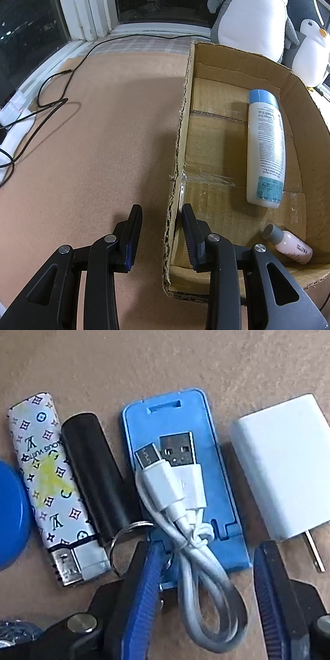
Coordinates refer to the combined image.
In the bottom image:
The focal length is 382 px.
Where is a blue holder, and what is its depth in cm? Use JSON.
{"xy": [218, 486], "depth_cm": 14.7}
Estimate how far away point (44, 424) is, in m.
0.150
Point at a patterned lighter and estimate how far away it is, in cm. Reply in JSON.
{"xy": [53, 489], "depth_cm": 14.1}
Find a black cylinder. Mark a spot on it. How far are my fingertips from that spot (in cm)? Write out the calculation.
Where the fingertips would meet: pixel (208, 558), depth ≈ 12.9 cm
Black cylinder: pixel (96, 474), depth ≈ 14.0 cm
Forward = object depth - fingertip depth = 14.0 - 12.9 = 1.1 cm
Right of the fingertips ≈ -4.2 cm
Down from the fingertips ≈ -2.9 cm
Total distance = √(forward² + right² + down²) = √(1.1² + (-4.2)² + (-2.9)²) = 5.2 cm
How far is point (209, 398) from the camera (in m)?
0.164
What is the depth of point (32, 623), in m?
0.132
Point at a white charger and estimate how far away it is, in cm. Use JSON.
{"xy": [297, 474], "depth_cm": 13.1}
